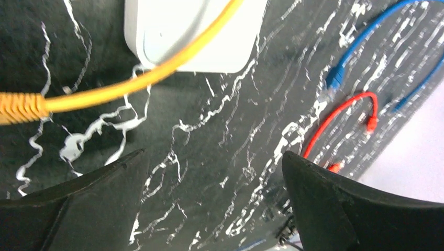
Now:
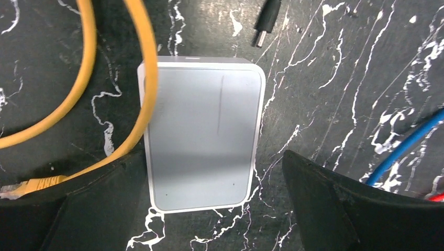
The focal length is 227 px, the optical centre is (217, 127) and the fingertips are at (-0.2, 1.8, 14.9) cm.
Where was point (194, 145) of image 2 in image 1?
out of view
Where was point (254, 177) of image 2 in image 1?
[255, 46]
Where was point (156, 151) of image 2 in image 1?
out of view
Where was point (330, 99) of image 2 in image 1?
out of view
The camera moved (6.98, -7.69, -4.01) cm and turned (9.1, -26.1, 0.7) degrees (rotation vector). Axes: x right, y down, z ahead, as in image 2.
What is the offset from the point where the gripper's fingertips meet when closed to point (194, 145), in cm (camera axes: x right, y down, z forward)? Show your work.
Same point in image 1: out of view, so can't triangulate
Estimated depth ≈ 13.6 cm
Right of the camera = (x - centre x) × depth / focal length = (194 - 217) × 13.6 / 227 = -1.4 cm
Down from the camera = (y - centre y) × depth / focal length = (145 - 127) × 13.6 / 227 = 1.1 cm
Offset = (right, down, depth) - fingertips = (-1.4, 1.1, 13.6) - (-0.2, 1.8, 14.9) = (-1.2, -0.7, -1.3) cm
Would the fingertips close on that exact spot? maybe
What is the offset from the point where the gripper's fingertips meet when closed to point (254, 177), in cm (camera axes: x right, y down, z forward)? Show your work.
Same point in image 1: (255, 46)
Lens distortion: small
Without the rotation = (255, 46) rotated by (-9.1, 26.1, -0.7) degrees = (373, 72)
Disparity in x = 373 - 254 = 119 px
Pixels from centre = 373 - 217 = 156 px
Depth = (focal length × move right - pixels from centre × move ahead) / disparity = (227 × 6.98 - 156 × (-4.01)) / 119 = (1584.46 - (-625.56)) / 119 = 2210.02 / 119 = 18.6 cm
Right of the camera = (x - centre x) × depth / focal length = (254 - 217) × 18.6 / 227 = 3.0 cm
Down from the camera = (y - centre y) × depth / focal length = (177 - 127) × 18.6 / 227 = 4.1 cm
Offset = (right, down, depth) - fingertips = (3.0, 4.1, 18.6) - (-0.2, 1.8, 14.9) = (3.2, 2.3, 3.7) cm
Would the fingertips close on that exact spot? no
